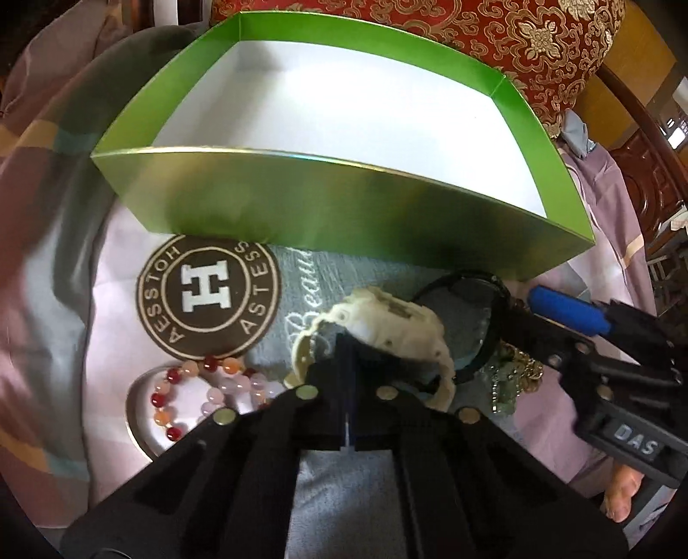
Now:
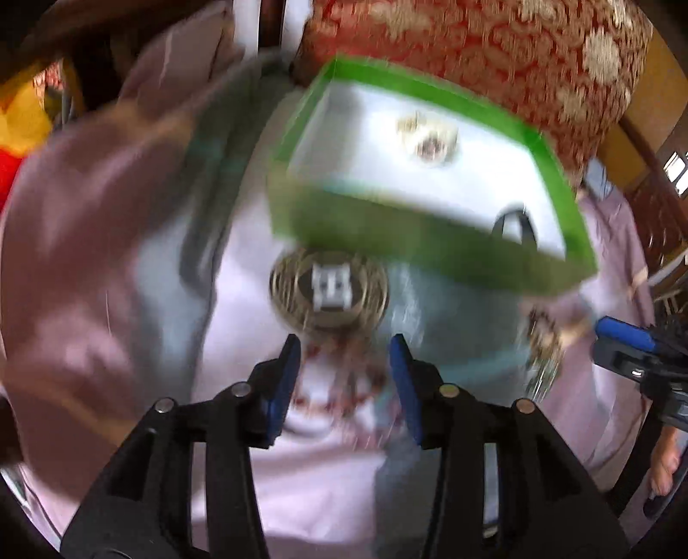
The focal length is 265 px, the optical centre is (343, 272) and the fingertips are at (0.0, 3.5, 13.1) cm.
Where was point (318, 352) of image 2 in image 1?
[189, 369]
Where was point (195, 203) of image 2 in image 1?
[66, 206]
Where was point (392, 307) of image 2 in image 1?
[286, 303]
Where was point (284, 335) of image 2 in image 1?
[153, 349]
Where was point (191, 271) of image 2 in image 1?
[64, 283]
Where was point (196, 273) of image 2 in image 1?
[71, 285]
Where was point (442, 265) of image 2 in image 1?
[361, 241]
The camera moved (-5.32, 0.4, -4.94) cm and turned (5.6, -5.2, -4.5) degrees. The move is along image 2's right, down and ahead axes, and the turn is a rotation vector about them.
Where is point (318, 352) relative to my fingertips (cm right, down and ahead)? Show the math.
Match in image 1: (189, 369)
Lens distortion: too large to triangulate
Depth ≈ 15.6 cm
Right of the camera = (x - centre x) * depth / focal length = (318 - 343) * 15.6 / 265 = -1.5 cm
Down from the camera = (y - centre y) * depth / focal length = (352 - 272) * 15.6 / 265 = 4.7 cm
From the fingertips = (right, down, depth) - fingertips = (-1.5, 4.7, 15.6) - (0.0, 3.5, 13.1) = (-1.5, 1.2, 2.5) cm
Between the fingers? no
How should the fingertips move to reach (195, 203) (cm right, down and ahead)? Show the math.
Match in image 1: (66, 206)
Lens distortion: too large to triangulate
Depth ≈ 15.2 cm
Right of the camera ≈ -9.8 cm
Down from the camera ≈ -4.6 cm
From the fingertips = (right, down, depth) - fingertips = (-9.8, -4.6, 15.2) - (0.0, 3.5, 13.1) = (-9.8, -8.1, 2.1) cm
Between the fingers? no
